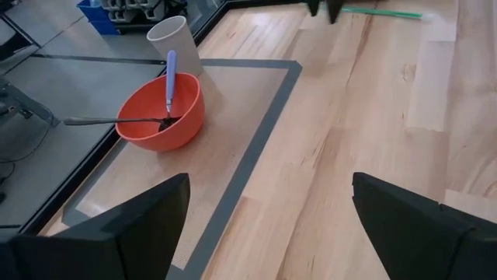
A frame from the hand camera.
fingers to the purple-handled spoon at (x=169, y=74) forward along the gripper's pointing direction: 35.0cm
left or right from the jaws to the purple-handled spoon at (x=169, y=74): left
